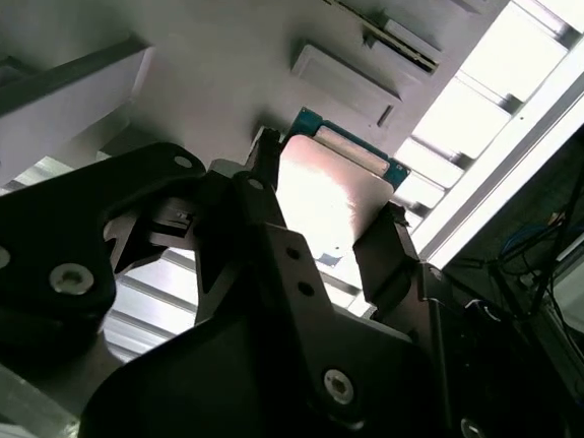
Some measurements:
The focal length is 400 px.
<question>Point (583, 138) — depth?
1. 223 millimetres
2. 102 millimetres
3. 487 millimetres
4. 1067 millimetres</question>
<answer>4</answer>
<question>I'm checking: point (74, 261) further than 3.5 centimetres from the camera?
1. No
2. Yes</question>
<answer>2</answer>
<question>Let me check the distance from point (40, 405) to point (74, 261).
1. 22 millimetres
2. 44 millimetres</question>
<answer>1</answer>
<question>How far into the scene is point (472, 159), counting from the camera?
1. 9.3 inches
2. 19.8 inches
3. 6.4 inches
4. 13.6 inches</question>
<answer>1</answer>
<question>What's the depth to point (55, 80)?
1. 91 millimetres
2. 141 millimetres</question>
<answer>2</answer>
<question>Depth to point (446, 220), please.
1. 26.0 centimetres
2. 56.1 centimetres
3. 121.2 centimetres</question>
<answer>1</answer>
